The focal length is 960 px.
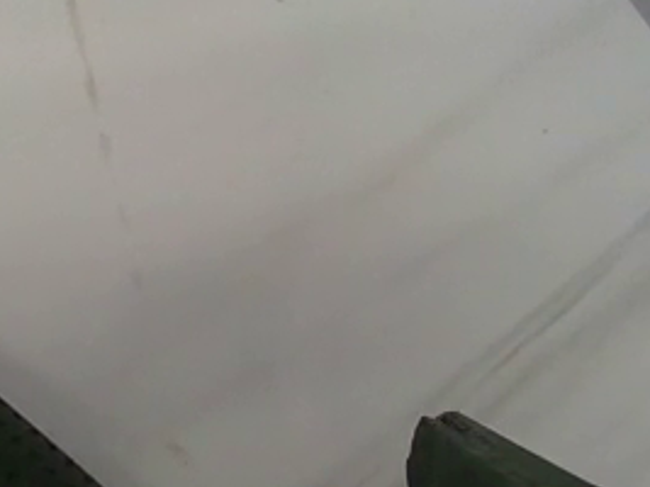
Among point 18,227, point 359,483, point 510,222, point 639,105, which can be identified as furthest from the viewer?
point 639,105

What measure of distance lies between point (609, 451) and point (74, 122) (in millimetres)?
160

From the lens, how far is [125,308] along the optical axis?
0.758 feet

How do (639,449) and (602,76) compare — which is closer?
(639,449)

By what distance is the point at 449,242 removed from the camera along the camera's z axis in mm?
260

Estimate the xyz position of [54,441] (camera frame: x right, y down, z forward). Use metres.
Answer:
(-0.061, 0.045, 0.208)

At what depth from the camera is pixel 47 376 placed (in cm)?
21.7

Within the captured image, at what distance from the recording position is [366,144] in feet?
0.903

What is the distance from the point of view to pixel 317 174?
0.266 metres

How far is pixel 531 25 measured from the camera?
31.4 cm

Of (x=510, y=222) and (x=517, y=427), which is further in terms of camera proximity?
(x=510, y=222)

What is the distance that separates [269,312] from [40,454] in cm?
7.0

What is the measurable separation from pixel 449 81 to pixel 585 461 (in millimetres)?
119

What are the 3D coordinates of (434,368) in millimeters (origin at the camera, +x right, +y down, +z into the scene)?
(26, 31, 237)

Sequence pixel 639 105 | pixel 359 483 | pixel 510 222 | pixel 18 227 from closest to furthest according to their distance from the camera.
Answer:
1. pixel 359 483
2. pixel 18 227
3. pixel 510 222
4. pixel 639 105

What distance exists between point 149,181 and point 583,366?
0.119 meters

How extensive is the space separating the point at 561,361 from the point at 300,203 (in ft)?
0.251

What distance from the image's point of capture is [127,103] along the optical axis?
26.9cm

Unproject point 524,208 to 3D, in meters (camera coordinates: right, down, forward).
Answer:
(0.052, -0.009, 0.272)

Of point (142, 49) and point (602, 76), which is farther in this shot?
point (602, 76)

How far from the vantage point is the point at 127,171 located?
0.255 m

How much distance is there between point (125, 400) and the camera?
21.7cm
